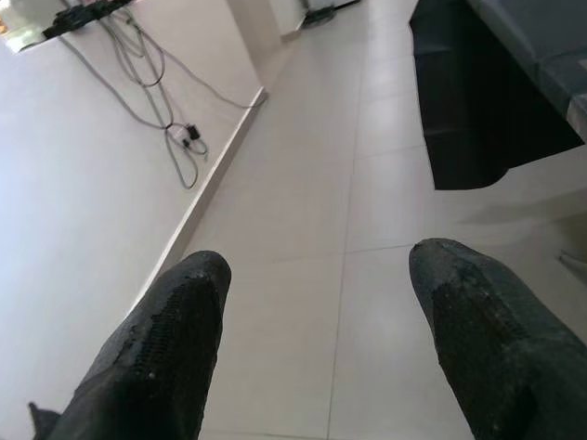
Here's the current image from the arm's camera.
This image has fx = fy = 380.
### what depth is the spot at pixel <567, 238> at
87.2 cm

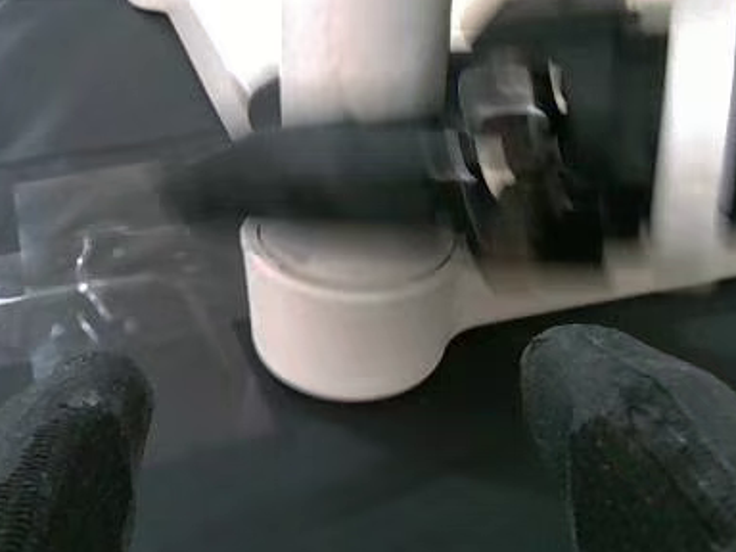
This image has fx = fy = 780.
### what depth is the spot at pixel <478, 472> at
20.5 cm

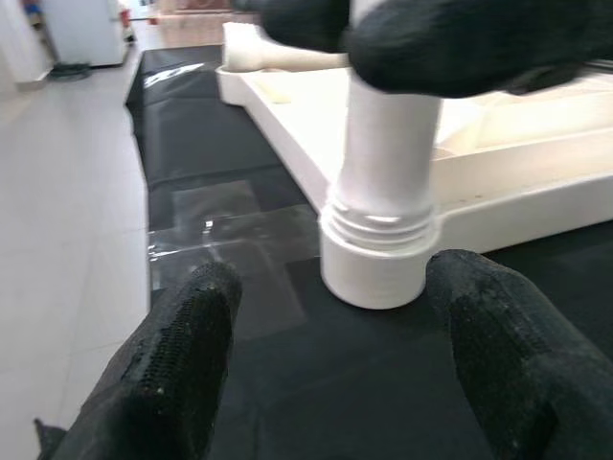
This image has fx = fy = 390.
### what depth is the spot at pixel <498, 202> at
22.1 cm

